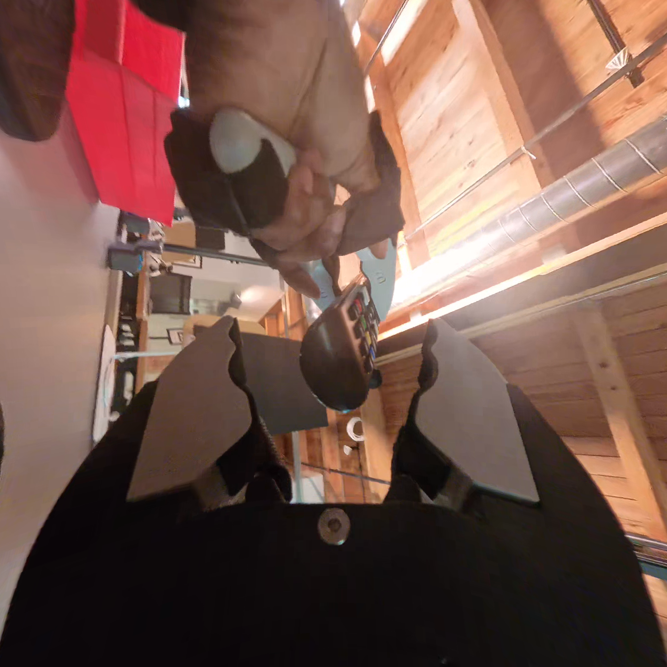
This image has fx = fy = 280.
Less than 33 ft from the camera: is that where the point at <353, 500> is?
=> Yes
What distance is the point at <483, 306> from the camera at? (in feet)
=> 6 ft
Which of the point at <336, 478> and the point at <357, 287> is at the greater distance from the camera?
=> The point at <336, 478>
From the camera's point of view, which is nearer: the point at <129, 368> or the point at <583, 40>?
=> The point at <129, 368>
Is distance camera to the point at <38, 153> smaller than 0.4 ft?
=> No
